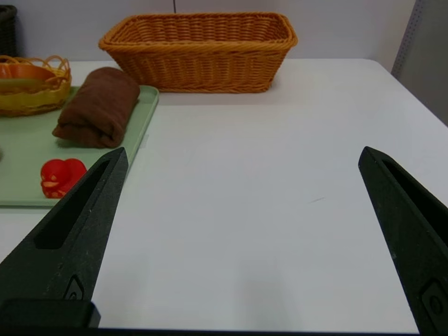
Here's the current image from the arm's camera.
1. open gripper how much for the brown cloth near (96, 112)?
[A] 14.1 cm [B] 6.8 cm
B
2. closer one? the red toy near (61, 174) / the brown cloth near (96, 112)
[A] the red toy [B] the brown cloth
A
3. How far off is the pale green tray near (5, 185) from whoever took this picture?
[A] 68.3 cm [B] 21.8 cm [C] 46.7 cm [D] 31.9 cm
D
